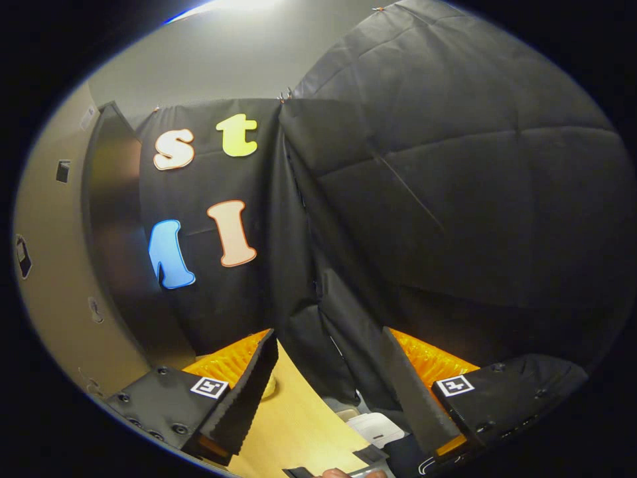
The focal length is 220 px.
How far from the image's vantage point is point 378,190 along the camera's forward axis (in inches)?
20.35

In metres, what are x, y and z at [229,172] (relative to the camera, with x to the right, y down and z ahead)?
(-0.411, -0.349, 0.875)

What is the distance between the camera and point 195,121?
0.743 meters

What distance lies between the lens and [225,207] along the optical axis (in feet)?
2.862

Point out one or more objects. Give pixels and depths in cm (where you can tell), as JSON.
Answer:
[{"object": "wooden table", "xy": [294, 432]}, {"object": "black cloth wall", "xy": [466, 199], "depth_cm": 31.7}]

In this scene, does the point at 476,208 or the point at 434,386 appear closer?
the point at 434,386

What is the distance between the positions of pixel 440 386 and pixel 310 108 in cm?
93.2

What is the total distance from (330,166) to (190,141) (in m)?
0.680

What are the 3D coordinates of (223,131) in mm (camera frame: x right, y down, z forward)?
(-468, -598, 838)

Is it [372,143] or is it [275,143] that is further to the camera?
[275,143]

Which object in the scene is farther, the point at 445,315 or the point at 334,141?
the point at 334,141

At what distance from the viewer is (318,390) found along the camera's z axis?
92.2 cm

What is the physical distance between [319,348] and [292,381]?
43.1 centimetres

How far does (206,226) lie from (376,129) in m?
0.767

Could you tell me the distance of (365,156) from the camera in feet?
1.701

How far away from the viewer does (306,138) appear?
78.2 cm

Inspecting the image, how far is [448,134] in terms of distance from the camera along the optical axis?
303 millimetres

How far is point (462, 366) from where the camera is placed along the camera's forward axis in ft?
0.236
